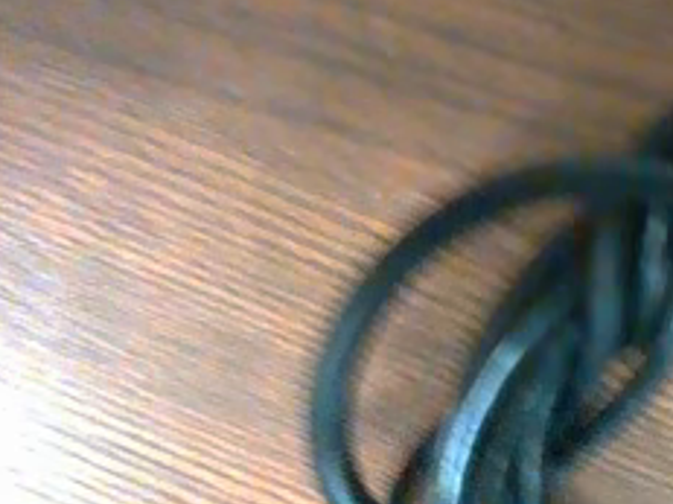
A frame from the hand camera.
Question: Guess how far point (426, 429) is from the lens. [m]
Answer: about 0.161 metres

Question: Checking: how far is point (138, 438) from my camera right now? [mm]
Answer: about 176 millimetres

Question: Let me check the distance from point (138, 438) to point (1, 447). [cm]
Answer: about 2.5 centimetres

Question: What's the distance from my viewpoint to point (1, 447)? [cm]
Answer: about 18.3 centimetres

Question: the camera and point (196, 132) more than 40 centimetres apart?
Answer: no

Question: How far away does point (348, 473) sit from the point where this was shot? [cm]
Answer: about 15.6 centimetres

